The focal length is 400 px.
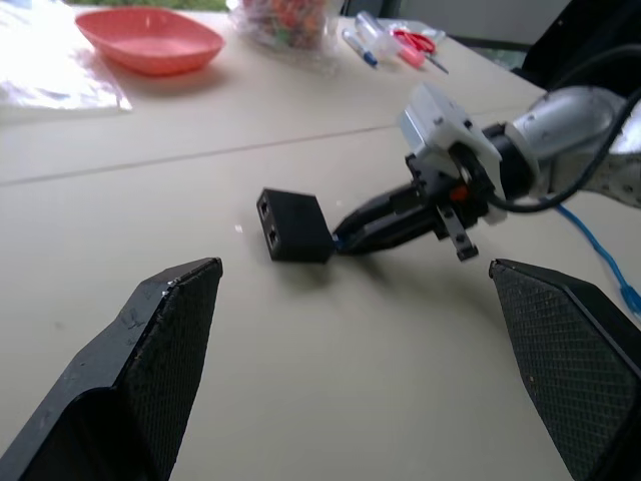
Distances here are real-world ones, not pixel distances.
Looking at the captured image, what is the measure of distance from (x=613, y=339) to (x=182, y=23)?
542 millimetres

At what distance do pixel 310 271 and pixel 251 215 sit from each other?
6.7cm

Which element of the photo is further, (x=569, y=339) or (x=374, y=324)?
(x=374, y=324)

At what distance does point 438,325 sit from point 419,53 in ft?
1.752

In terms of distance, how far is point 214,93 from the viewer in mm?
437

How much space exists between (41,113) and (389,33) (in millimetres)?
521

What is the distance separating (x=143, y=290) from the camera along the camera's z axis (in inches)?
2.94

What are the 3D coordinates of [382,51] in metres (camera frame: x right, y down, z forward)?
(0.097, -0.300, 0.619)

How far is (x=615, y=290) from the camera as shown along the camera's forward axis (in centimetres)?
34.7

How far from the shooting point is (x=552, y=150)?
255mm

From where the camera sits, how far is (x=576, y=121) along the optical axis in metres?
0.251

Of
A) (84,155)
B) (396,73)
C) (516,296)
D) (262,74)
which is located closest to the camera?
(516,296)

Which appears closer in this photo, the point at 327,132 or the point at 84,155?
the point at 84,155

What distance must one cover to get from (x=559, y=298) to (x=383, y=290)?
20.9 cm

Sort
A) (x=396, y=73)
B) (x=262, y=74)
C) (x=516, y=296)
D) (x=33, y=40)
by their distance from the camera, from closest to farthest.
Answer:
(x=516, y=296), (x=33, y=40), (x=262, y=74), (x=396, y=73)

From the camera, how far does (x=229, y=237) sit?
286mm

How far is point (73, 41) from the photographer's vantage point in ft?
1.354

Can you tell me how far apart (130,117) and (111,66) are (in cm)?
9.9

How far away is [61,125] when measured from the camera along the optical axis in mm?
334

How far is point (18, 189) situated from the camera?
27.2 centimetres

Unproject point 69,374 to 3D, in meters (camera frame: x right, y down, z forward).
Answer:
(-0.038, 0.020, 0.059)

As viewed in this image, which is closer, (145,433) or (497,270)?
(145,433)

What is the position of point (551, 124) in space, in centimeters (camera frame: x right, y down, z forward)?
(15.0, -7.6, 25.4)
